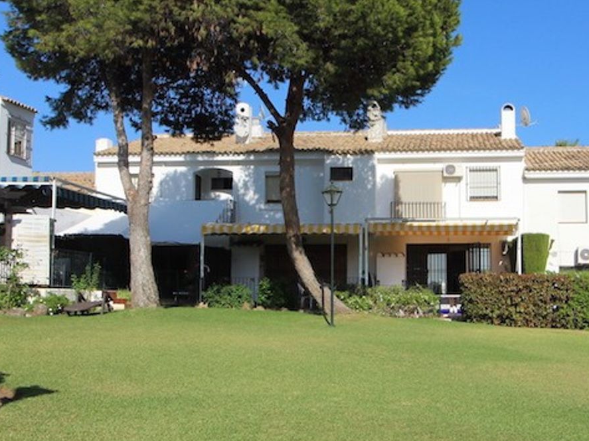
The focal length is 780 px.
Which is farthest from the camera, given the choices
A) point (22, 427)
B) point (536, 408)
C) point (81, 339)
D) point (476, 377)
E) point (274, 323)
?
point (274, 323)

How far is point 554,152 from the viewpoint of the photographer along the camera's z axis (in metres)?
32.2

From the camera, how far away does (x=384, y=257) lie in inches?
1149

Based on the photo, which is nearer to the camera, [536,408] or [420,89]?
[536,408]

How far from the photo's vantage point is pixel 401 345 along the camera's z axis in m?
14.0

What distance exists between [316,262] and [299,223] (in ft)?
15.8

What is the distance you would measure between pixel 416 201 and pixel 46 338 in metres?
17.6

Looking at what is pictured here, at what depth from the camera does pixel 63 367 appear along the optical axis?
9.95m

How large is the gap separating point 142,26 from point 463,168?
13746mm

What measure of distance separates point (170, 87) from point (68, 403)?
18.3 m

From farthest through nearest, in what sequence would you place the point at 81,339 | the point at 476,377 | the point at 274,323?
the point at 274,323, the point at 81,339, the point at 476,377

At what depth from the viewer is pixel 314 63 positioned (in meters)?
19.7

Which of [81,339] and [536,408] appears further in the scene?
[81,339]

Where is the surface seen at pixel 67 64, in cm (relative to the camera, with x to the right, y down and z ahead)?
(-609, -422, 2239)

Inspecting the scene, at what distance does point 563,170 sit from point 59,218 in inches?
750

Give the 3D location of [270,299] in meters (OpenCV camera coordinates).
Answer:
(-0.71, 2.53, 25.02)

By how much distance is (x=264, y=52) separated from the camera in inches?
827

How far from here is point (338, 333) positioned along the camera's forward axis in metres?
16.5

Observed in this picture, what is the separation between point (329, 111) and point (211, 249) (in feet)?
32.7

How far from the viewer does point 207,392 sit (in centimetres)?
820

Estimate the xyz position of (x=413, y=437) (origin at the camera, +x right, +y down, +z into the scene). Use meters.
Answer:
(0.97, 1.78, 6.24)

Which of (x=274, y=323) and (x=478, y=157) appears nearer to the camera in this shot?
(x=274, y=323)

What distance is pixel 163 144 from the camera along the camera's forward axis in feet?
106
